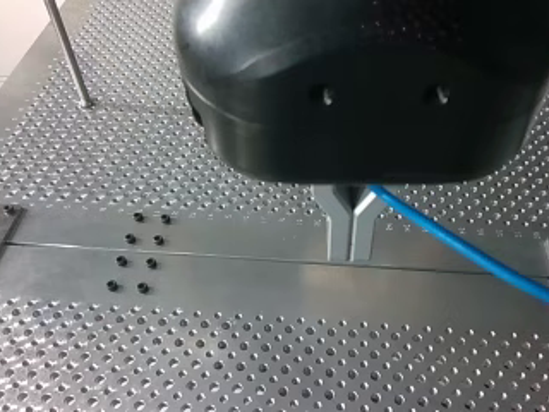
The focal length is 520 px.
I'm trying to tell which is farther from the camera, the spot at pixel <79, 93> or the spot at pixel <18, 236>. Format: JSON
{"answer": "spot at pixel <79, 93>"}

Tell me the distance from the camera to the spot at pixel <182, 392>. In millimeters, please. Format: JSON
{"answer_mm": 452}

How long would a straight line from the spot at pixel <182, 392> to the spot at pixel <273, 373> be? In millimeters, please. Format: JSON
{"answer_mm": 79}

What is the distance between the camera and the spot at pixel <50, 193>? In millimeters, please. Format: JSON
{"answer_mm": 618}

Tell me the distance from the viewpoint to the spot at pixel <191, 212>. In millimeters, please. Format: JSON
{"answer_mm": 591}

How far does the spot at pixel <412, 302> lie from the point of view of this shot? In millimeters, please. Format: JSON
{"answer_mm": 501}

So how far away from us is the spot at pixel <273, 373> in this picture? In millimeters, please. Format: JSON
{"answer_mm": 459}

